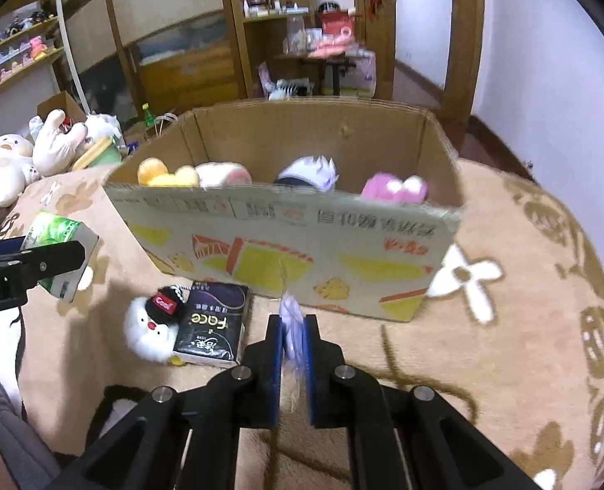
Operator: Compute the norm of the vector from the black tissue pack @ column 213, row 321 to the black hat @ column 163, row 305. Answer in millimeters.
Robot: 41 millimetres
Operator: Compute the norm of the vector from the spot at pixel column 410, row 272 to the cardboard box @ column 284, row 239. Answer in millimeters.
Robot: 72 millimetres
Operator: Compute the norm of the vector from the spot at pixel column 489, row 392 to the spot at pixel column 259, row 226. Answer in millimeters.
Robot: 200 millimetres
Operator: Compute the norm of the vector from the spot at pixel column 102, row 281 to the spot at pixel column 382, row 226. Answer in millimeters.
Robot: 288 millimetres
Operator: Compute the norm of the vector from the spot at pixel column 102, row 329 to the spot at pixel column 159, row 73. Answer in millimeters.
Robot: 1510 millimetres
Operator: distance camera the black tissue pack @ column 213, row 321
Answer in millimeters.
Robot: 167 millimetres
